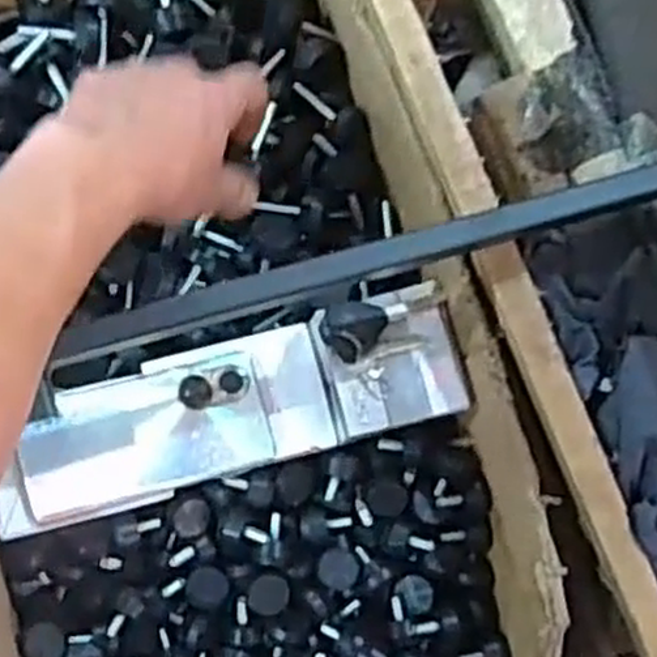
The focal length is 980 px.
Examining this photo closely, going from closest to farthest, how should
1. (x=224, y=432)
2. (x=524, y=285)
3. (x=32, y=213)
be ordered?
(x=32, y=213) → (x=524, y=285) → (x=224, y=432)

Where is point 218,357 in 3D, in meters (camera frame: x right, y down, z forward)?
(-0.071, 0.019, 0.629)

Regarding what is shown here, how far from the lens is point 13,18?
65.7 centimetres

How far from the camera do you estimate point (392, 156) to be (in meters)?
0.65

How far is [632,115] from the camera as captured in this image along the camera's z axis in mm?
603

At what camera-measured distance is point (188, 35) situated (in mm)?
680

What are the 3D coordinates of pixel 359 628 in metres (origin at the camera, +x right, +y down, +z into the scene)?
(0.021, 0.200, 0.637)

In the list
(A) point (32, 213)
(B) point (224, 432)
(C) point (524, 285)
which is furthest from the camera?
(B) point (224, 432)

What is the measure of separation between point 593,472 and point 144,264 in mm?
308

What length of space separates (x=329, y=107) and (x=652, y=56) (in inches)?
7.87

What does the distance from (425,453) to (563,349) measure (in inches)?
4.81

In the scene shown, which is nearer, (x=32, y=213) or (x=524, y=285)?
(x=32, y=213)

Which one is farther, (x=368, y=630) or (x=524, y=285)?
(x=368, y=630)

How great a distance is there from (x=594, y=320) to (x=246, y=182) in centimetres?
22.2

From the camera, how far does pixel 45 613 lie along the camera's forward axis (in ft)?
1.97

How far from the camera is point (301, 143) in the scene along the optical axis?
68.0cm

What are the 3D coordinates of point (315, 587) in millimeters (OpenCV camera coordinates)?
(-8, 172, 637)

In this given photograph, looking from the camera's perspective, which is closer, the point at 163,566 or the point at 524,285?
the point at 524,285

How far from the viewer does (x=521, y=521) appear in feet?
1.95

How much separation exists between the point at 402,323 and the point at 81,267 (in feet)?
0.80

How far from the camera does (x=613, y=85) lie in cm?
61.0

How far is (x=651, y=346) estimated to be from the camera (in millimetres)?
559

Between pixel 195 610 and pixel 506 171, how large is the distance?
34.1cm
